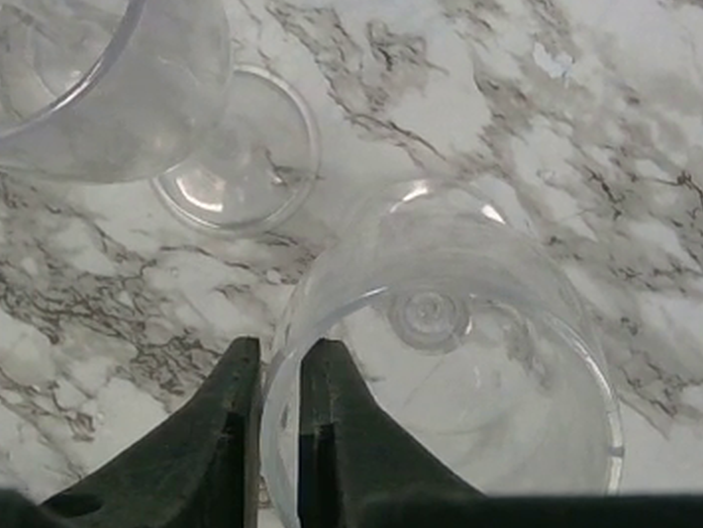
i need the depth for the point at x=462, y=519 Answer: 34 mm
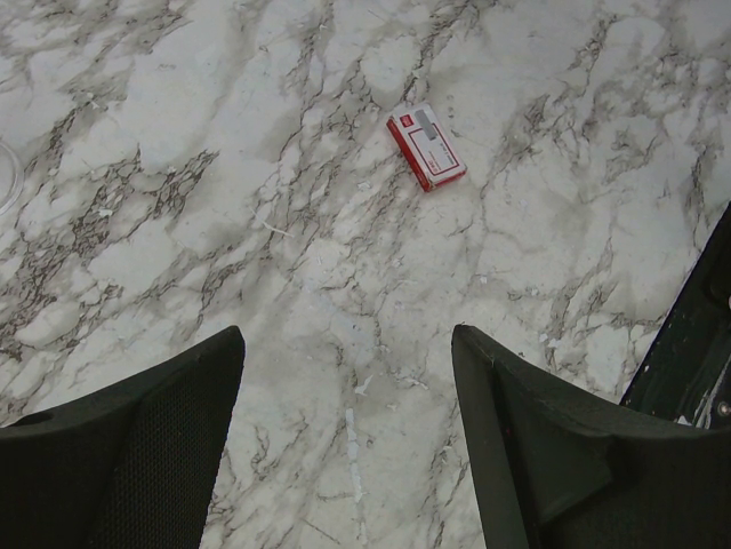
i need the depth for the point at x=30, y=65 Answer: 330 mm
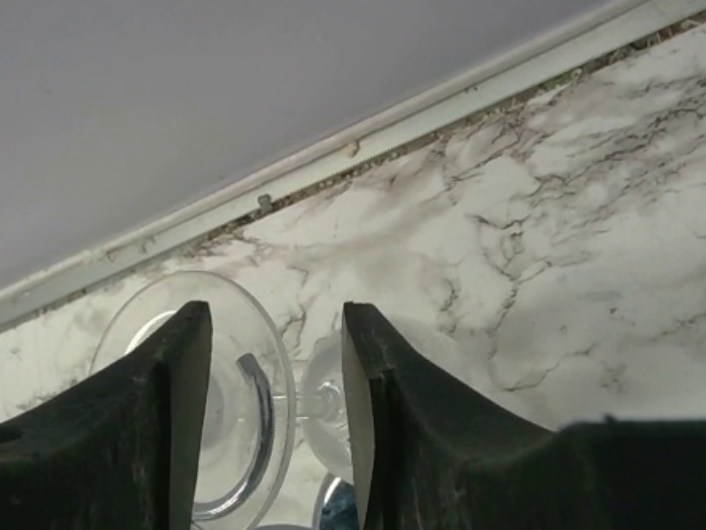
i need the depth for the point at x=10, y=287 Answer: 567 mm
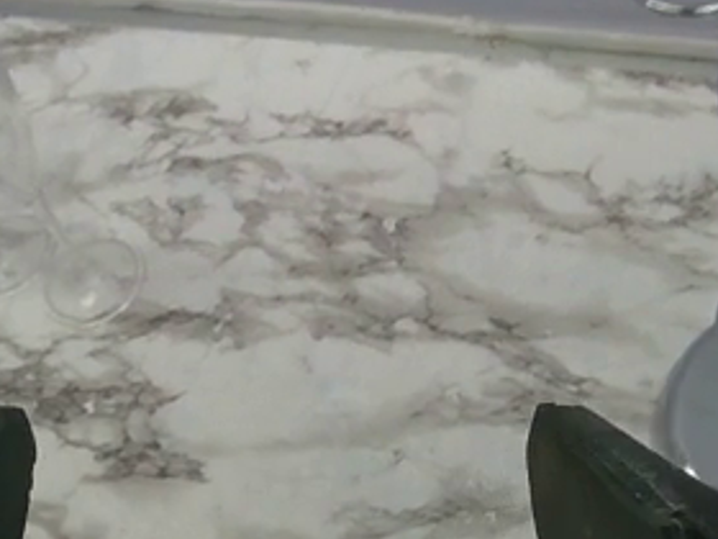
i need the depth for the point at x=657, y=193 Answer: 578 mm
